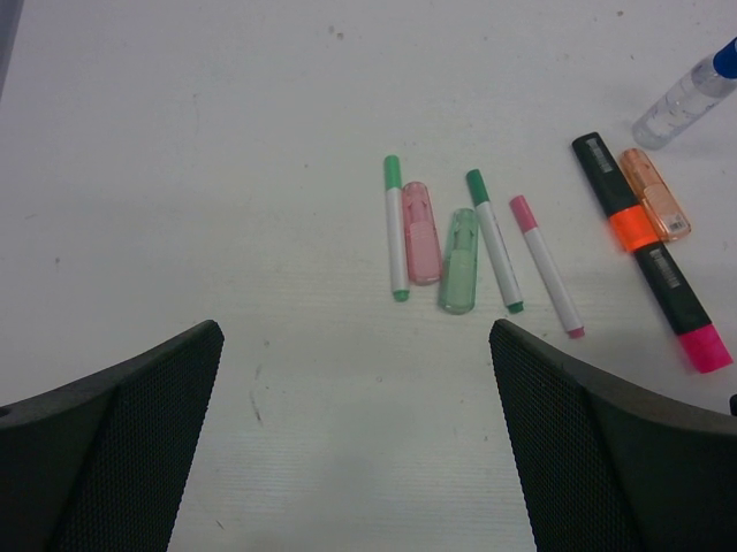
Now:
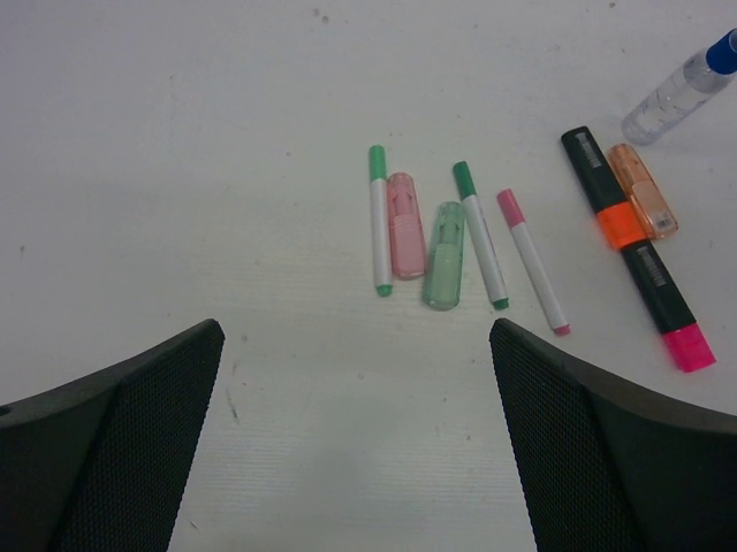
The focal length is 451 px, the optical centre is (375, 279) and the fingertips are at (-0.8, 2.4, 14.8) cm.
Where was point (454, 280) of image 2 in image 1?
[469, 285]
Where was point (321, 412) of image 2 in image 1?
[341, 414]
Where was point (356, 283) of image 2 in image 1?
[373, 289]
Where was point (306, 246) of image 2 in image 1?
[325, 254]
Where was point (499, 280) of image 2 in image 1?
[513, 284]
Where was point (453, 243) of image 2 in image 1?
[467, 248]
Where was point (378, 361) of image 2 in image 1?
[396, 364]
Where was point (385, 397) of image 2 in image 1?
[403, 399]
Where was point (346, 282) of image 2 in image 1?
[363, 288]
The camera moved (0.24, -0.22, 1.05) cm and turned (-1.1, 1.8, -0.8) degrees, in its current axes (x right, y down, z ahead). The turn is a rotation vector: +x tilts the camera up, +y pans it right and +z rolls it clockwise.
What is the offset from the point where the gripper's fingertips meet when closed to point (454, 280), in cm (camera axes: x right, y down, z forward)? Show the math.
In image 1: (469, 285)
Lens distortion: small
Corrected for the turn = (469, 285) rotated by (1.1, -1.8, 0.8) degrees = (454, 278)
Parallax in y = 278 - 280 = -2 px, too small to triangulate
Depth by eye ≈ 34.3 cm
Right of the camera = (x - centre x) * depth / focal length = (454 - 375) * 34.3 / 451 = 6.0 cm
Down from the camera = (y - centre y) * depth / focal length = (280 - 279) * 34.3 / 451 = 0.1 cm
Offset = (right, down, depth) - fingertips = (6.0, 0.1, 34.3) - (-0.8, 2.4, 14.8) = (6.8, -2.3, 19.5) cm
Would closing now pinch that exact spot? no
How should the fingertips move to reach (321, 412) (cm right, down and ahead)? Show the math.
In image 1: (341, 414)
Lens distortion: small
Corrected for the turn = (341, 414) rotated by (1.1, -1.8, 0.8) degrees = (325, 404)
Parallax in y = 404 - 412 = -8 px, too small to triangulate
Depth by eye ≈ 33.2 cm
Right of the camera = (x - centre x) * depth / focal length = (321 - 375) * 33.2 / 451 = -4.0 cm
Down from the camera = (y - centre y) * depth / focal length = (412 - 279) * 33.2 / 451 = 9.8 cm
Offset = (right, down, depth) - fingertips = (-4.0, 9.8, 33.2) - (-0.8, 2.4, 14.8) = (-3.2, 7.4, 18.4) cm
Would closing now pinch that exact spot? no
